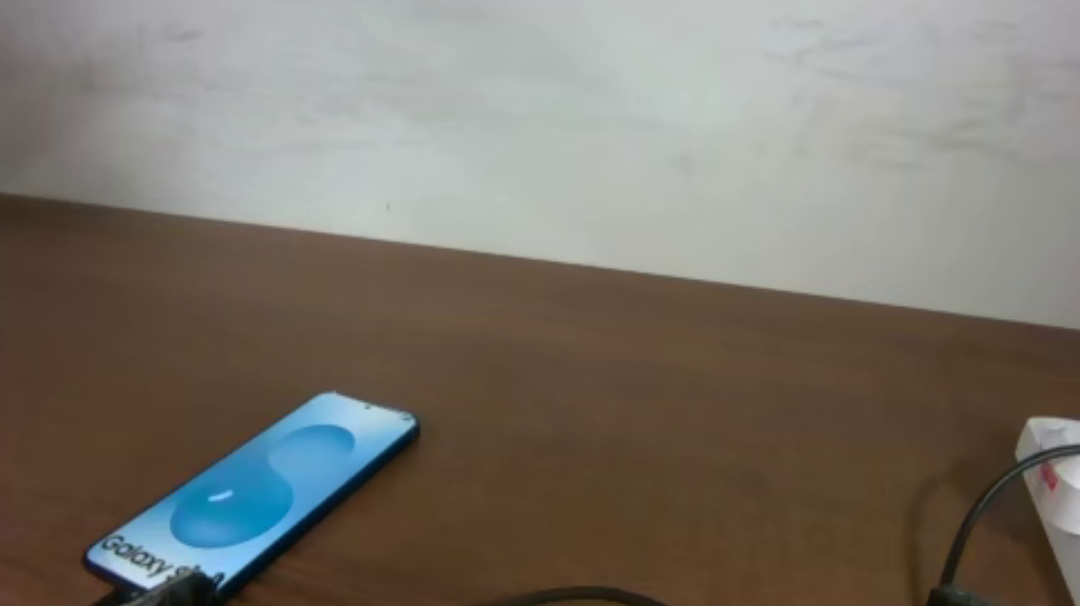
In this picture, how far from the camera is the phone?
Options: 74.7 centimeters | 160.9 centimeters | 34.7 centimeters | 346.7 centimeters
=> 34.7 centimeters
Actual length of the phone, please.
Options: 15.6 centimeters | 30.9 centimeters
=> 15.6 centimeters
